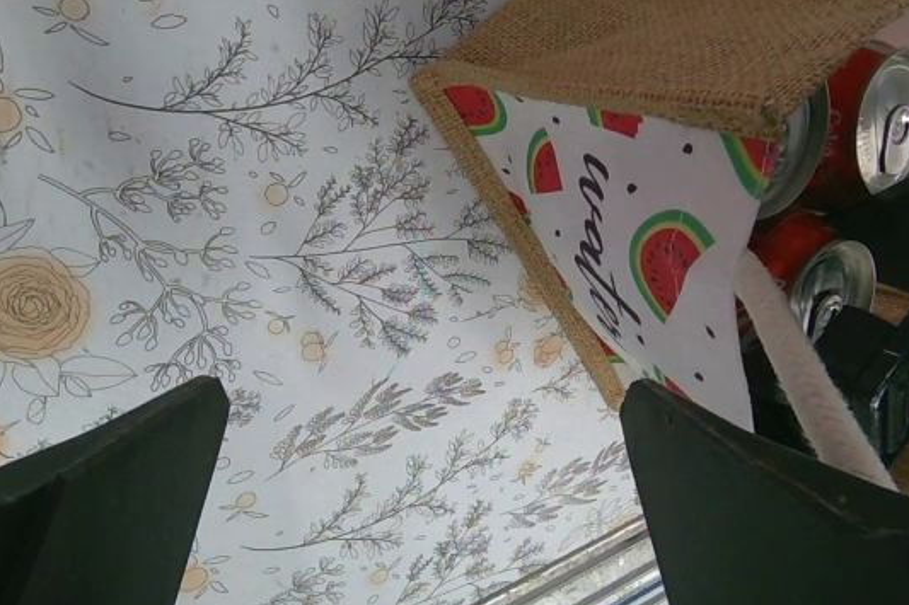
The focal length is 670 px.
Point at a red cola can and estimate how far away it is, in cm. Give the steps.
Location: (885, 108)
Edge pixels: (861, 199), (898, 50)
Span in pixels = √((898 − 861)² + (199 − 50)²) = 154 px
Actual span ≈ 5.3 cm
Distance from the camera = focal length × actual span ÷ span in pixels = 670 × 5.3 ÷ 154 = 23.1 cm
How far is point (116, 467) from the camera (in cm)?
9.9
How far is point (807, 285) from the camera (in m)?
0.227
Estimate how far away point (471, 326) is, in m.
0.320
